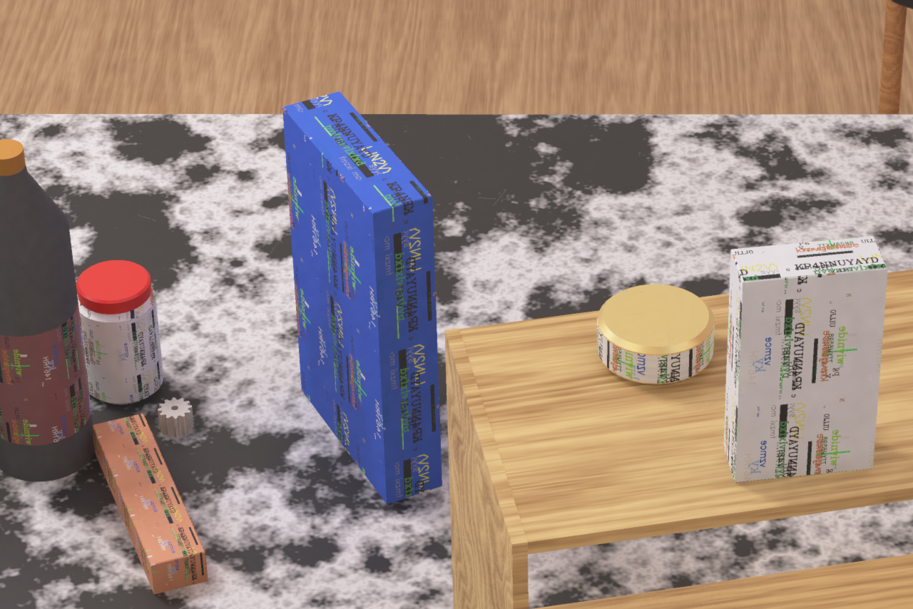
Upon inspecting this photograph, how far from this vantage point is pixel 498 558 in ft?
6.923

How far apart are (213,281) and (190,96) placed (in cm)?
184.4

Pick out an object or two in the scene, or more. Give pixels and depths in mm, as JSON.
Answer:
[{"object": "gear", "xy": [175, 418], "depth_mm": 2606}, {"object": "jar", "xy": [120, 331], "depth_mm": 2606}]

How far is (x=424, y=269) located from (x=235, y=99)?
7.322ft

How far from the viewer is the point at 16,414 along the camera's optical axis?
99.74 inches

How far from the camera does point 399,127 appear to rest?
3017mm

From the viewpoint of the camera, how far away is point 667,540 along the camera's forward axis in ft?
8.181

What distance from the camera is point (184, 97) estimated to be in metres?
4.618

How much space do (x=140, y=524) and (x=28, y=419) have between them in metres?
0.144

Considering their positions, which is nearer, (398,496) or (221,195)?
(398,496)

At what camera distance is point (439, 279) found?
2803mm

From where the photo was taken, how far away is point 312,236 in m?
2.519

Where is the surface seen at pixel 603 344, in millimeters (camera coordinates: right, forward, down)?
(107, 2178, 29)

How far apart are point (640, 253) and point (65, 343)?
1.967ft

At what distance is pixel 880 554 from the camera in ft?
8.113

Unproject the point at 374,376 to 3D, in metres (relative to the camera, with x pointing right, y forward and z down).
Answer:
(-0.068, 2.473, 0.059)

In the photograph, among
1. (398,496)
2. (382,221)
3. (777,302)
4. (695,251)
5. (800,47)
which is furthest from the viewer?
(800,47)

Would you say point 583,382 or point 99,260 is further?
point 99,260
